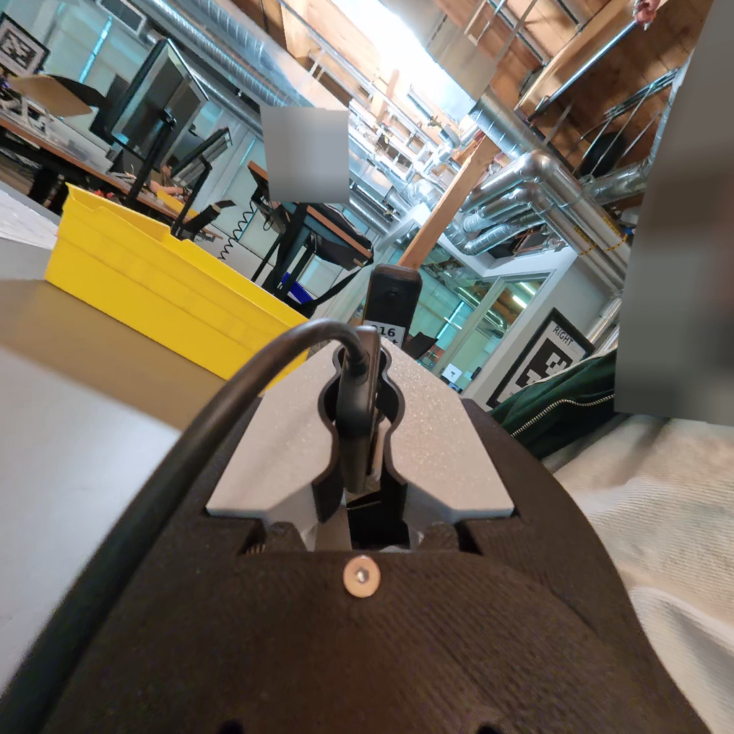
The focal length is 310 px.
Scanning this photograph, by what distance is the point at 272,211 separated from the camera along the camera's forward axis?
5.927ft

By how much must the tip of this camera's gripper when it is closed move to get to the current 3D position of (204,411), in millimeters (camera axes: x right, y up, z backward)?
(-27, -22, 101)

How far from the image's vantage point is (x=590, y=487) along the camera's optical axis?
0.259m

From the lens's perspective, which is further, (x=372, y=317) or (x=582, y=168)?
(x=582, y=168)

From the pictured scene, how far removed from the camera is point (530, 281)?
3683 mm

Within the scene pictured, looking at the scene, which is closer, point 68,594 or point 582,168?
point 68,594

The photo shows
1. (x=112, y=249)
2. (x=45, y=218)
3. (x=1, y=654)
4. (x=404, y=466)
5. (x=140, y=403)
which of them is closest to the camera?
(x=404, y=466)

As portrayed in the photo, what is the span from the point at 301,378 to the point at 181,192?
5.064 meters

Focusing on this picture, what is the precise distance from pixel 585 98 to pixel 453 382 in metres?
3.255

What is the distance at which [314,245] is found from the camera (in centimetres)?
241.3

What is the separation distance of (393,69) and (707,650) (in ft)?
14.653

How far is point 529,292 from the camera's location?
3.992 meters

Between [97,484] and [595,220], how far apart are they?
10.108 feet

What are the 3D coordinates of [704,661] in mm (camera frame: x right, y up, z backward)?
(177, -155, -162)

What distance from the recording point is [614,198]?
2349 mm

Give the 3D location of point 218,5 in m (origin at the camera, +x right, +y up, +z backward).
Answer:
(-1.732, 4.208, -3.581)

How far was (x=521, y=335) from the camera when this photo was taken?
304.3 cm

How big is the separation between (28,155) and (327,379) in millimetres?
2786

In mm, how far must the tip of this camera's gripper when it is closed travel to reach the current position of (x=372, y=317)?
128

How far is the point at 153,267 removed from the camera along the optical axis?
329mm

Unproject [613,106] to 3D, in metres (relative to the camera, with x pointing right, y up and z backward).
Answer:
(2.014, 2.127, -2.514)

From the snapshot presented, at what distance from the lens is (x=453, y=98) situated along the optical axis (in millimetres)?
2270

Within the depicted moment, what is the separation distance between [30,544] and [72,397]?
11.7 centimetres

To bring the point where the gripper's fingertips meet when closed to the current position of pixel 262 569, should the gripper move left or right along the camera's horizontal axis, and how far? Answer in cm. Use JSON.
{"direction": "left", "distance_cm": 1.7}

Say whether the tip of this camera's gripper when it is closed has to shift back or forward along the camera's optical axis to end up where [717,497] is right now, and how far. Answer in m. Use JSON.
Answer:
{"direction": "forward", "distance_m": 0.047}

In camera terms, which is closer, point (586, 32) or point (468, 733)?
point (468, 733)

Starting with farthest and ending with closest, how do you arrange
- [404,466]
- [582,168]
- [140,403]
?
[582,168], [140,403], [404,466]
